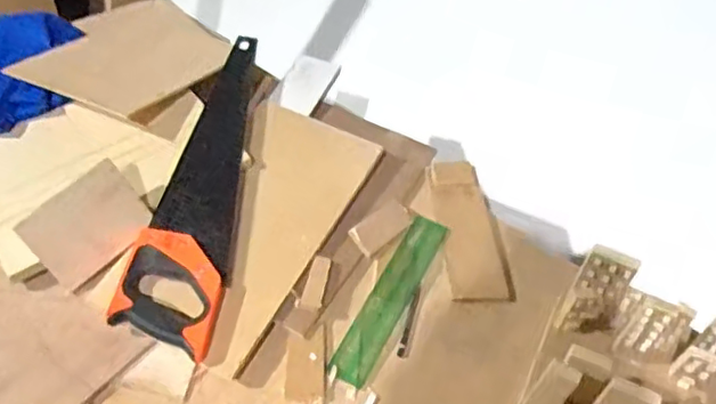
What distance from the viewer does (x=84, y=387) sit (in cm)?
68.7

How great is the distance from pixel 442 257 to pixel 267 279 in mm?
228

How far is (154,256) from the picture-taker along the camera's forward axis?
0.74 metres

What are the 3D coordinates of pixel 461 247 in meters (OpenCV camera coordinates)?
(0.132, 0.058, 0.859)

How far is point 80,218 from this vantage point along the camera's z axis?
0.75 meters

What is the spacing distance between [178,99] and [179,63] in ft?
0.60

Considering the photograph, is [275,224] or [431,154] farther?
[431,154]

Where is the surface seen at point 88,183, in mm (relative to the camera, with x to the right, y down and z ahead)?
(-311, -22, 752)

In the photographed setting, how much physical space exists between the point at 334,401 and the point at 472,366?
6.63 inches

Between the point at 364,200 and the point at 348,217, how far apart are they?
0.04 m

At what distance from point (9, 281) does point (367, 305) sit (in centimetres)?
41.0

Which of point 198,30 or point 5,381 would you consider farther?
point 198,30

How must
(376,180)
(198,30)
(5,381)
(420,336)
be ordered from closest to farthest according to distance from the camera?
(5,381) < (420,336) < (376,180) < (198,30)

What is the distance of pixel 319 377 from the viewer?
0.72 meters

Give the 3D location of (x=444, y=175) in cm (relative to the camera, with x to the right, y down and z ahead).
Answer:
(11.9, -3.7, 93.0)

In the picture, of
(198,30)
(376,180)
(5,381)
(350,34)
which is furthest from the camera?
(350,34)

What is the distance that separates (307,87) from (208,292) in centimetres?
39.9

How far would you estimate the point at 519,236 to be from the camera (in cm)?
87.7

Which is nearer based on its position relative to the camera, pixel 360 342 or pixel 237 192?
pixel 360 342

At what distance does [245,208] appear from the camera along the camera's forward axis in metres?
0.82

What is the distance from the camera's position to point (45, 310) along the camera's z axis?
0.73m

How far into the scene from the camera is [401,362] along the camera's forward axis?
2.477ft

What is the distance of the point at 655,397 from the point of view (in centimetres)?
62.9
